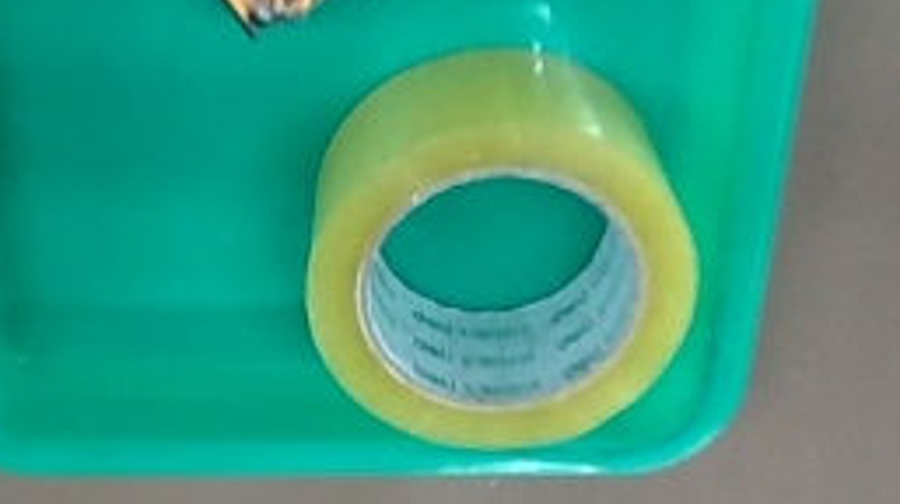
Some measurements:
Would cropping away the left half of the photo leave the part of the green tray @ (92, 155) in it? No.
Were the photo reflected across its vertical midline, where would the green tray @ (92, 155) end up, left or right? Right.
